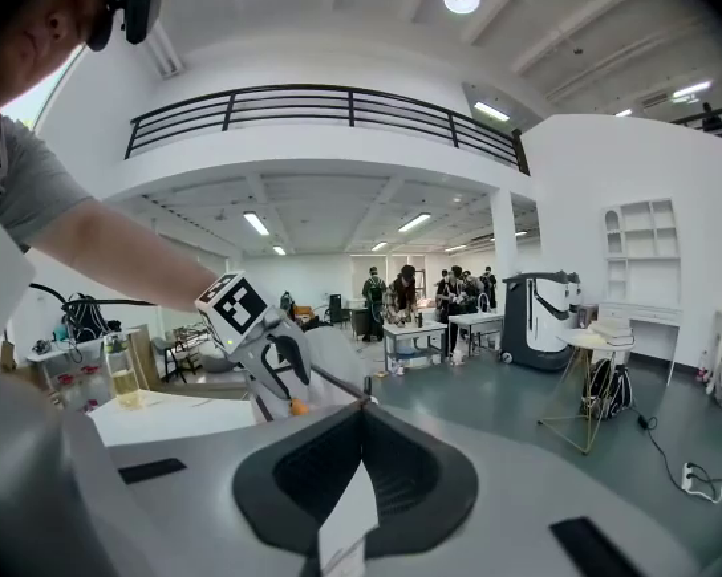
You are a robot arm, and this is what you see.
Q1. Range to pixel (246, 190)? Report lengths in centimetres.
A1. That's 263.7 cm.

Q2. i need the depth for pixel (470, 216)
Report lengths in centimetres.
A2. 418.8 cm or so.

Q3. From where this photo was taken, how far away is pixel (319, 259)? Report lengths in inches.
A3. Maybe 227.9 in.

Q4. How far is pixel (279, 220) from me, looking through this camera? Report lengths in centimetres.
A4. Pixel (279, 220) sits about 400.3 cm away.

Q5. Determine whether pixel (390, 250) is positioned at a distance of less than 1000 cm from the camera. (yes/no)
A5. Yes

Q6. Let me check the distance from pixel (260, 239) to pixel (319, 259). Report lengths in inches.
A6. About 67.3 in apart.

